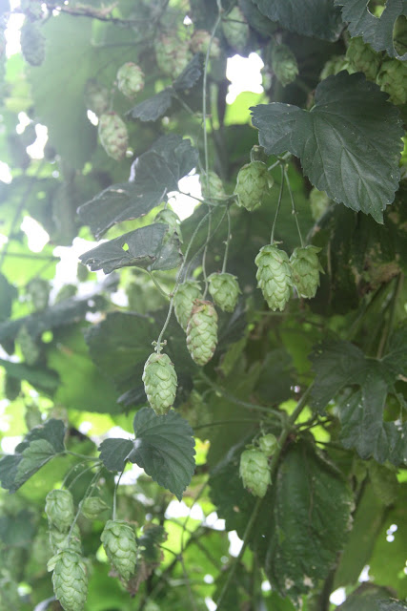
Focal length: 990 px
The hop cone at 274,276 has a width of 1.9 cm.
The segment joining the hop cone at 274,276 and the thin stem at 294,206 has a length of 6.6 cm.
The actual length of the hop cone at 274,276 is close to 3.5 cm.
